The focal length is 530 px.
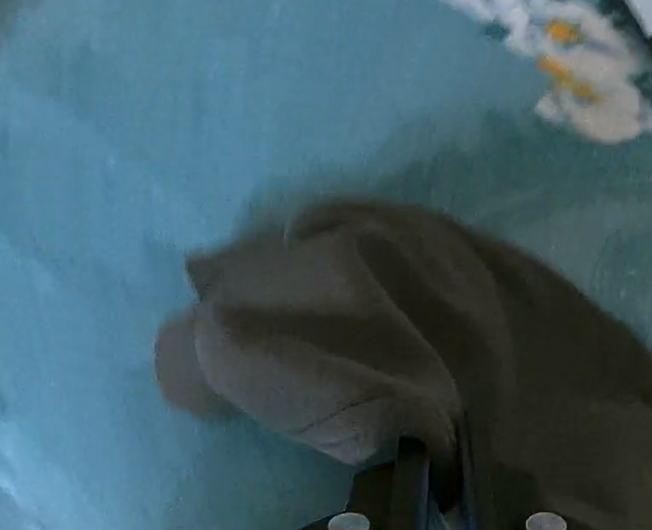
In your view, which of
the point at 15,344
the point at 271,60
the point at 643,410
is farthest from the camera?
the point at 271,60

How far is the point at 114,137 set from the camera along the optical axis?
0.252 meters

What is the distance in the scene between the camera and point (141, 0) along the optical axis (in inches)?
10.90

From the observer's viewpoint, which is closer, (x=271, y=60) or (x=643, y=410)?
(x=643, y=410)

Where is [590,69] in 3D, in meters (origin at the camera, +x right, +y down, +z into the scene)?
(0.150, -0.117, 0.263)

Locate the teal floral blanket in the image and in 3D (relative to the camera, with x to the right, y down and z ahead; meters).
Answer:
(150, 93), at (-0.096, -0.090, 0.259)

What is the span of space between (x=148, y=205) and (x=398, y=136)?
0.413 feet

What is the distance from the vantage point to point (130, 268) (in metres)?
0.234

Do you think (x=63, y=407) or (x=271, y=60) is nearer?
(x=63, y=407)

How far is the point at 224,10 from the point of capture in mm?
273

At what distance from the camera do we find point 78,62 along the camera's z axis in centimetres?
26.6

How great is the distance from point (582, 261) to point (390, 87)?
0.432 feet

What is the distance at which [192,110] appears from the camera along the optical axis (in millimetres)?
255

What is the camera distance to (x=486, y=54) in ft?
0.870

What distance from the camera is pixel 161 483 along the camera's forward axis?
0.208 meters

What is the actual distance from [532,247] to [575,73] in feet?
0.377

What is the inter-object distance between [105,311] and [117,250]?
0.094 ft

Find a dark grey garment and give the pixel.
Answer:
(509,350)

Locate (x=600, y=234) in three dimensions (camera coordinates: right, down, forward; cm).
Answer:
(13.6, -1.6, 23.7)
